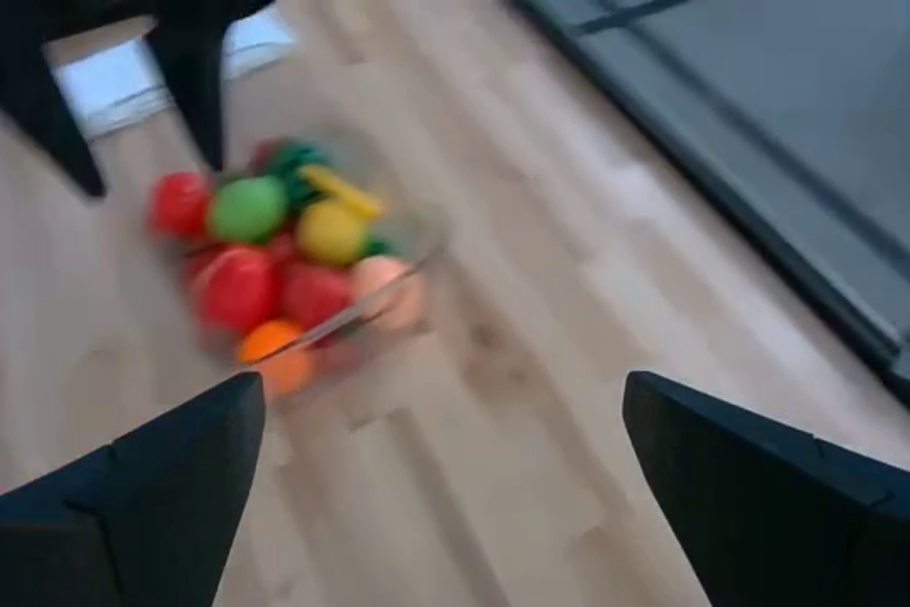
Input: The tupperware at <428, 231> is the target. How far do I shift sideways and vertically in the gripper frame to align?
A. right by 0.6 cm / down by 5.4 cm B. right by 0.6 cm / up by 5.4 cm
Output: A
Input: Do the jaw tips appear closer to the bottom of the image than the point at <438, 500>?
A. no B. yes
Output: A
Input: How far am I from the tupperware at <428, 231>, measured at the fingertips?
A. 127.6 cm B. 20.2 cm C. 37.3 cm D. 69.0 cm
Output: C
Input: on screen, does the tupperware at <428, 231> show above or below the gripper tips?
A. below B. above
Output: B
